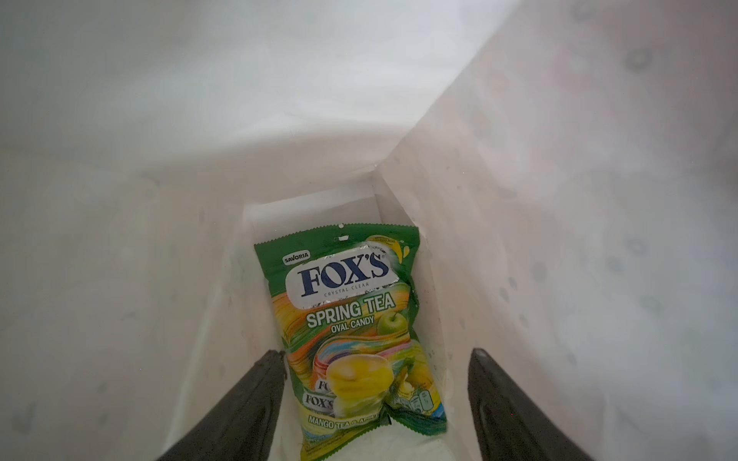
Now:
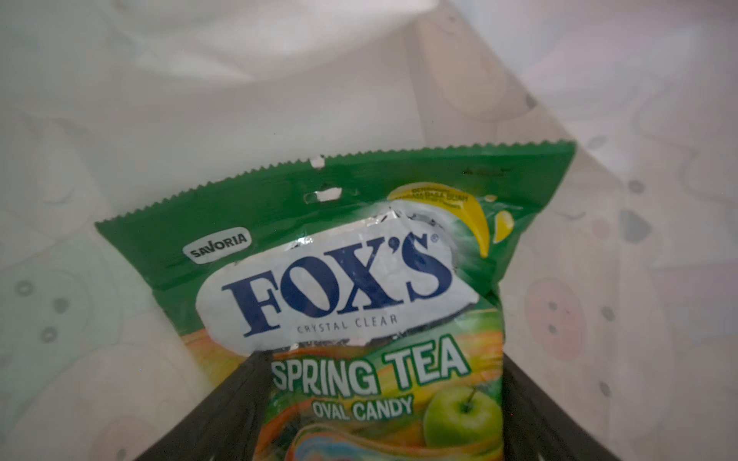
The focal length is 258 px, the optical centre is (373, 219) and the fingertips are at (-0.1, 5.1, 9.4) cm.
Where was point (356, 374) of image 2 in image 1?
[353, 307]
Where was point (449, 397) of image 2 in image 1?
[387, 316]
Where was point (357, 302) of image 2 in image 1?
[352, 279]
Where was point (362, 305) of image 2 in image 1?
[354, 280]
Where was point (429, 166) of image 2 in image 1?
[379, 230]
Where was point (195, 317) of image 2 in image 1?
[283, 286]
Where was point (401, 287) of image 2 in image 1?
[369, 272]
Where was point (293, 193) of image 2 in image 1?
[329, 237]
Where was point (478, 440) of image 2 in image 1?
[397, 331]
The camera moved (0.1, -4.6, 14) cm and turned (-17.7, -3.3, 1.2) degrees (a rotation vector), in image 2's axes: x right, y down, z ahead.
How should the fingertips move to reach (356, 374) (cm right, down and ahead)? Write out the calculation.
In image 1: (353, 307)
Lens distortion: small
With the camera's turn undone = (353, 307) rotated by (17.7, 3.3, -1.2) degrees = (370, 224)
Shift in y = 224 - 374 = -150 px
Pixels from centre = 224 - 219 = 5 px
Depth = (focal length · move down - pixels from centre · move ahead) / shift = (258 · (-4.6) - 5 · 14) / (-150) = (-1186.8 - 70) / (-150) = -1256.8 / (-150) = 8.4 cm
Right of the camera ≈ -0.5 cm
Down from the camera ≈ 4.7 cm
Offset = (right, down, depth) - fingertips = (-0.5, 4.7, 8.4) - (-0.1, 5.1, 9.4) = (-0.4, -0.4, -1.0) cm
Between the fingers? yes
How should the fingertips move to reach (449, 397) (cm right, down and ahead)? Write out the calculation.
In image 1: (387, 316)
Lens distortion: small
With the camera's turn undone = (387, 316) rotated by (17.7, 3.3, -1.2) degrees = (402, 232)
Shift in y = 232 - 397 = -165 px
Pixels from centre = 232 - 219 = 13 px
Depth = (focal length · move down - pixels from centre · move ahead) / shift = (258 · (-4.6) - 13 · 14) / (-165) = (-1186.8 - 182) / (-165) = -1368.8 / (-165) = 8.3 cm
Right of the camera ≈ 2.5 cm
Down from the camera ≈ 5.4 cm
Offset = (right, down, depth) - fingertips = (2.5, 5.4, 8.3) - (-0.1, 5.1, 9.4) = (2.6, 0.3, -1.1) cm
Between the fingers? maybe
